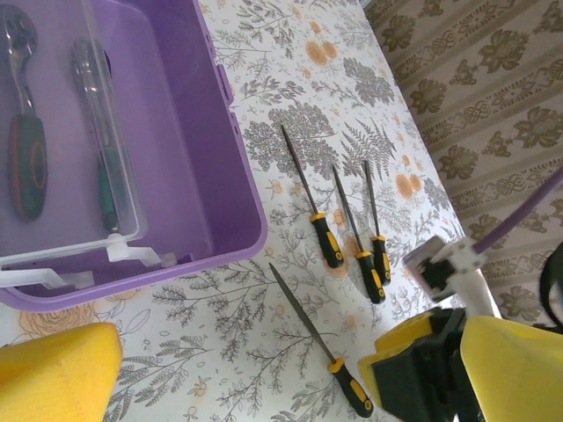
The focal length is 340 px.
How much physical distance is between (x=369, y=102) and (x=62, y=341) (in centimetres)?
54.4

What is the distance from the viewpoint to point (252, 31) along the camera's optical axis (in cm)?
42.0

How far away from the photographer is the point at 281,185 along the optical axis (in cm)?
36.6

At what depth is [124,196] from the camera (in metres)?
0.164

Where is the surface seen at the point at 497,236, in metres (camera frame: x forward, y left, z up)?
(0.211, -0.132, -0.016)

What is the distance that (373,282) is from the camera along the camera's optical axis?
0.390m

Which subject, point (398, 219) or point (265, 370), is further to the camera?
point (398, 219)

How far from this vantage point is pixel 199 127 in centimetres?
28.4

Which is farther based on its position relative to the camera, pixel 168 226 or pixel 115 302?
pixel 168 226

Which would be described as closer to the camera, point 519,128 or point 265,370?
point 265,370

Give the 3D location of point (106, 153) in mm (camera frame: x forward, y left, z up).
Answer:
(239, 125, 41)

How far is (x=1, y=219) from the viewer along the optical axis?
207mm

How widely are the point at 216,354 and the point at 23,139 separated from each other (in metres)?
0.201

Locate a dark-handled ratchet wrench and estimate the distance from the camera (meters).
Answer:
(24, 149), 0.216 meters

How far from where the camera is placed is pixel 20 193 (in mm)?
211

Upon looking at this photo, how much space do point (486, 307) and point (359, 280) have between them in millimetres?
171

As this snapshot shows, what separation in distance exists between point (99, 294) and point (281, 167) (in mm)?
244

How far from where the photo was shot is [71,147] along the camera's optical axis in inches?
9.69
